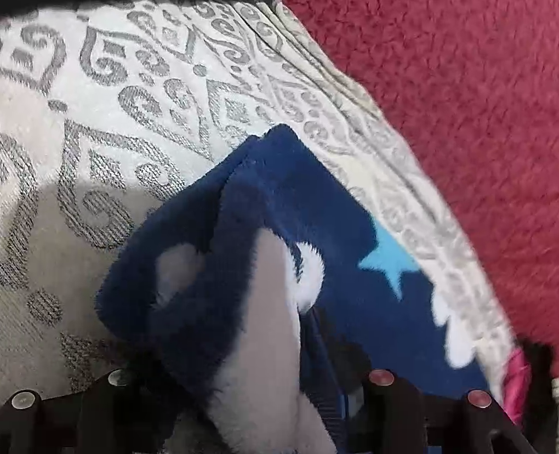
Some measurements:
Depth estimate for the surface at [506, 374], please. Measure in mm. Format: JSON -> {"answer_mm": 404}
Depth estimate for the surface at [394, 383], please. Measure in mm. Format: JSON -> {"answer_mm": 77}
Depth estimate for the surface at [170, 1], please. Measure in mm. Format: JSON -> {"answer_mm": 229}
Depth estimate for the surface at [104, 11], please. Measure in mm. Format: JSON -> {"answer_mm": 164}
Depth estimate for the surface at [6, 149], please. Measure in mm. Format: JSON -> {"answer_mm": 88}
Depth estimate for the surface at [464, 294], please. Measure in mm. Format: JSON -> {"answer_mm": 352}
